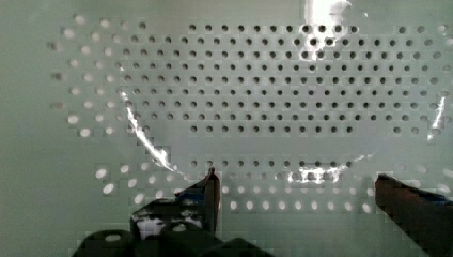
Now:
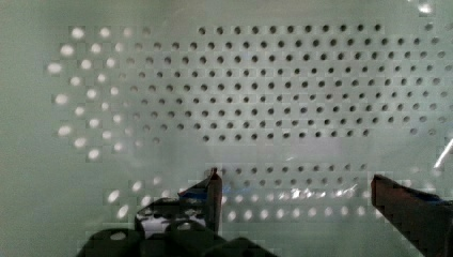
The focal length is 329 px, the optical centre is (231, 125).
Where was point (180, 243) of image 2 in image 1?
on the gripper
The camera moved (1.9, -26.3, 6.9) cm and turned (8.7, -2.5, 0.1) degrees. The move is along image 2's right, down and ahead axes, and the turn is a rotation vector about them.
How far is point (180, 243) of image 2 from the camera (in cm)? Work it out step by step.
In image 1: it moves with the camera, so can't triangulate
Depth by eye ≈ 9.6 cm
